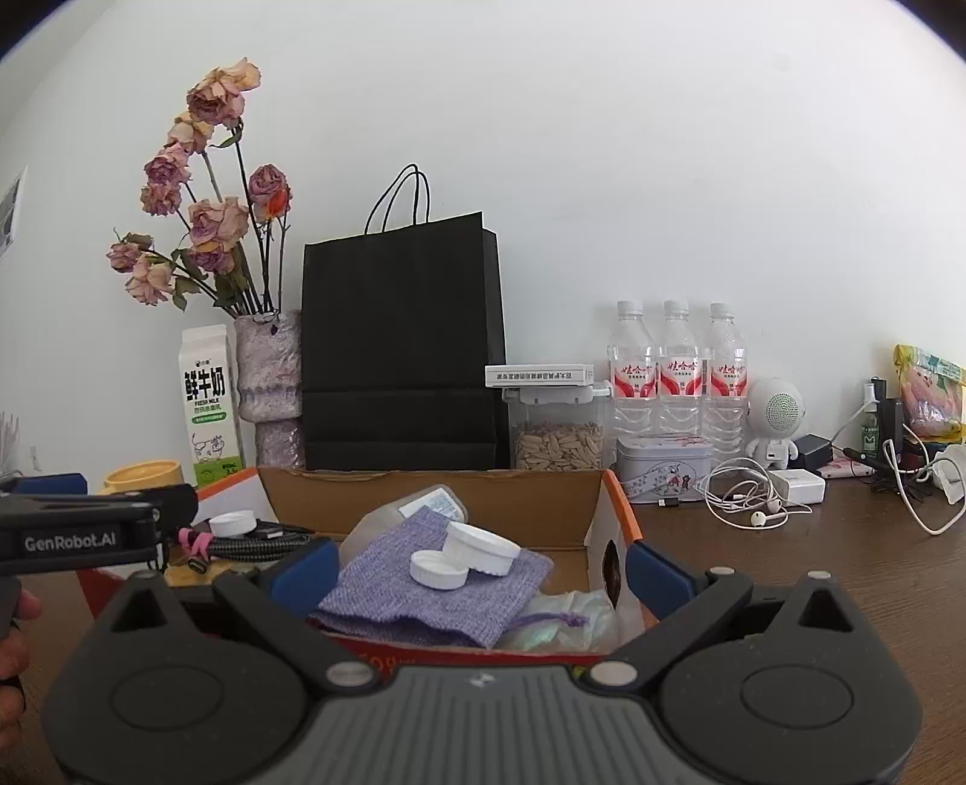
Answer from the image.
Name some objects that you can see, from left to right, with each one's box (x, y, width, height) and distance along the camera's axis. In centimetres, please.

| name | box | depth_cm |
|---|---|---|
| dried pink rose | [106, 242, 36, 31] | 49.1 |
| dried pink rose | [126, 253, 48, 53] | 44.9 |
| dried pink rose | [141, 183, 41, 32] | 45.1 |
| dried pink rose | [144, 141, 47, 43] | 37.6 |
| dried pink rose | [168, 111, 46, 44] | 41.0 |
| milk carton | [179, 325, 66, 162] | 52.0 |
| dried pink rose | [188, 197, 61, 56] | 43.3 |
| cardboard box | [199, 468, 454, 206] | 35.5 |
| dried pink rose | [249, 164, 42, 59] | 42.8 |
| purple cloth | [313, 507, 239, 141] | 18.7 |
| white plastic cap | [410, 550, 59, 41] | 21.1 |
| clear plastic food container | [503, 382, 108, 90] | 49.3 |
| clear plastic water bottle | [607, 300, 50, 155] | 53.3 |
| white plastic cap | [617, 300, 26, 16] | 52.9 |
| clear plastic water bottle | [658, 300, 47, 135] | 51.1 |
| white plastic cap | [664, 300, 25, 16] | 52.0 |
| clear plastic water bottle | [702, 303, 45, 160] | 50.6 |
| white plastic cap | [709, 302, 25, 17] | 50.5 |
| white power adapter | [768, 469, 57, 36] | 39.8 |

